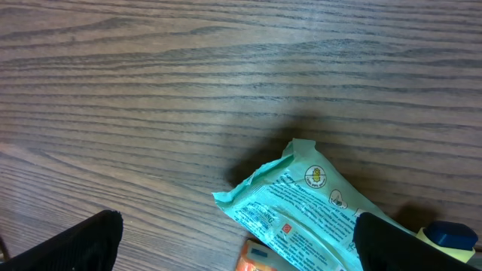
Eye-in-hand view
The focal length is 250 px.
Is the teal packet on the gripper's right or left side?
right
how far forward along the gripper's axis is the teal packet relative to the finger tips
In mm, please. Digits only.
44
